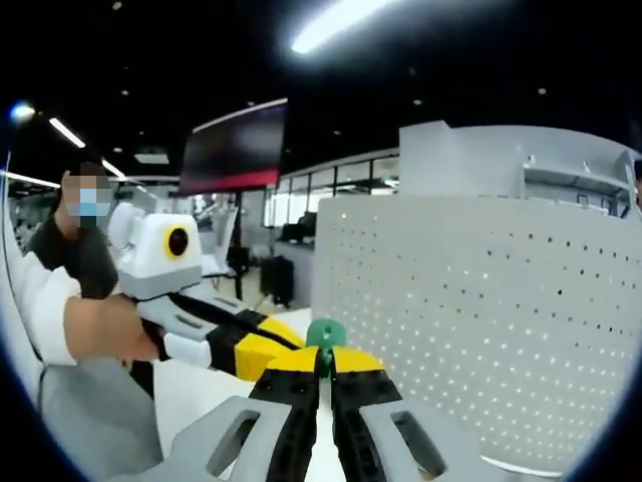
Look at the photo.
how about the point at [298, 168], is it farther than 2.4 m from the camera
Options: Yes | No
Yes
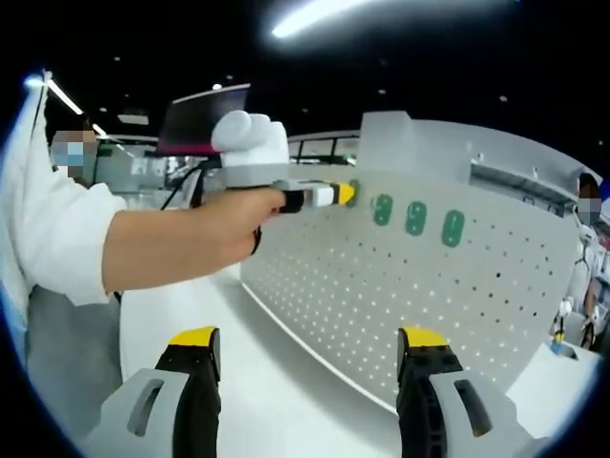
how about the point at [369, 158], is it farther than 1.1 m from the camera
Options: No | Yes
Yes
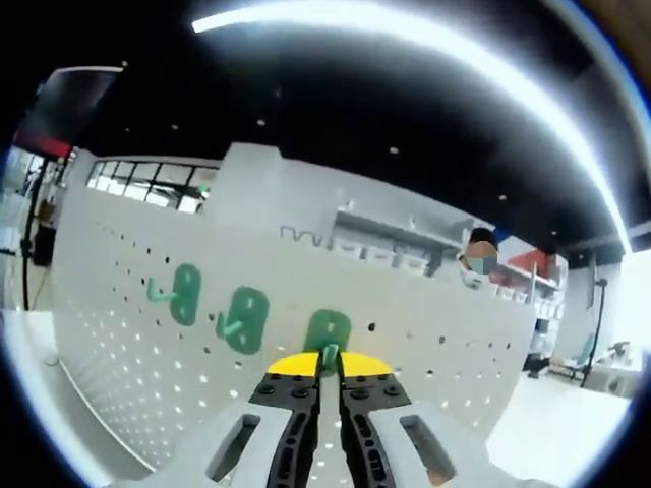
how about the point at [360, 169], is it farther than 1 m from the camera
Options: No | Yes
Yes
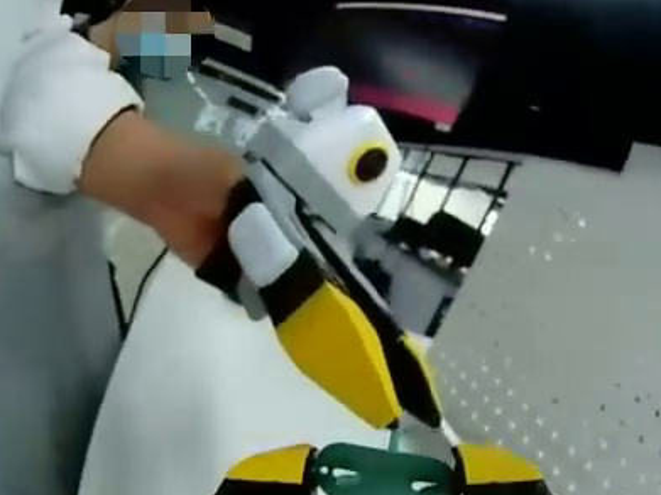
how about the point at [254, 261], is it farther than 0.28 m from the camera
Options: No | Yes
No
